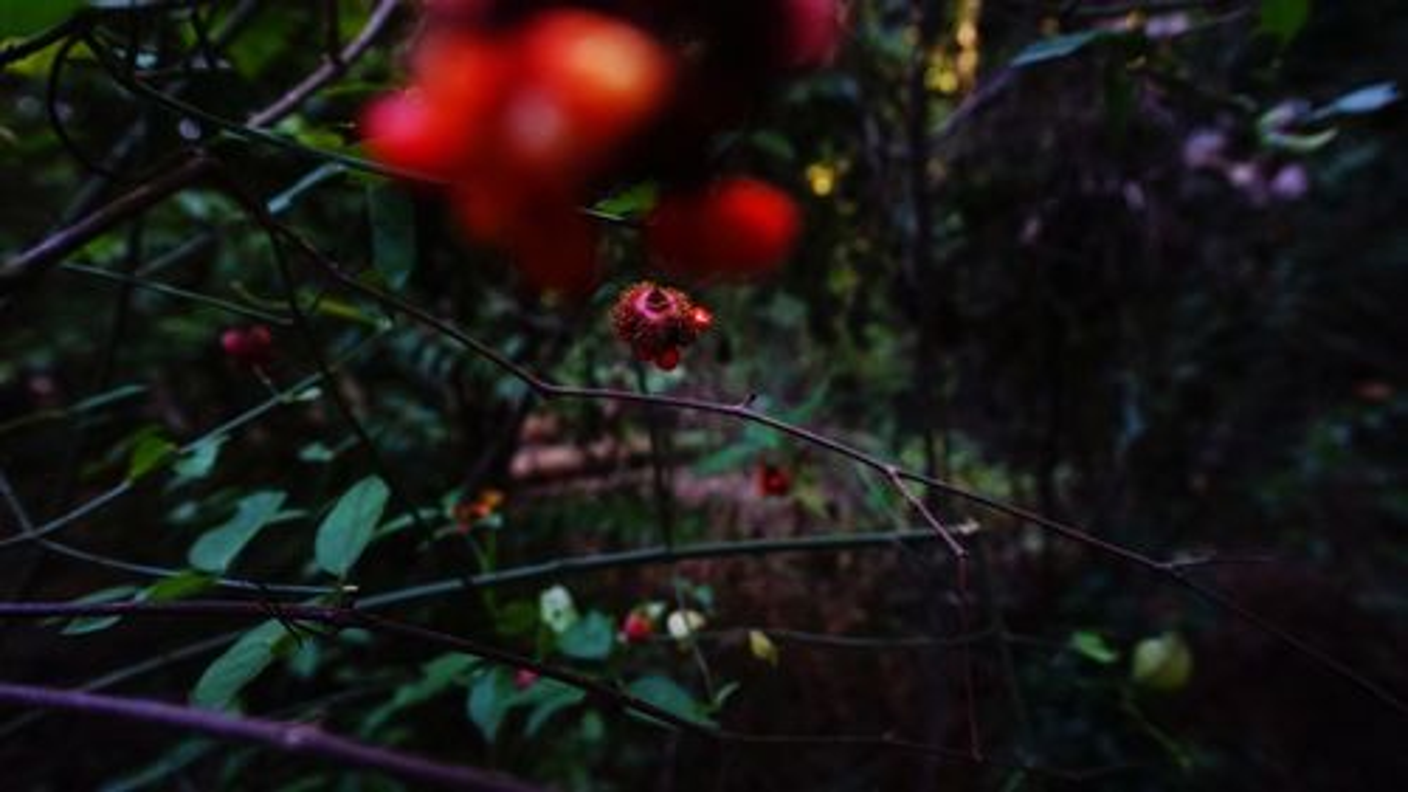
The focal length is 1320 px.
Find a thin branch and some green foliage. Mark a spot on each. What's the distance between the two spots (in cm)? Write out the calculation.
Thin branch: pixel (646, 559), depth ≈ 61.0 cm
Green foliage: pixel (350, 525), depth ≈ 48.4 cm
Difference across the image ≈ 10.7 cm
Depth difference = 61.0 - 48.4 = 12.6 cm
Distance = √(difference across the image² + depth difference²) = √(10.7² + 12.6²) = 16.5 cm
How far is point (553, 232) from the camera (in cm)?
24.5
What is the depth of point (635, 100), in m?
0.225
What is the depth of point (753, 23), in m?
0.243
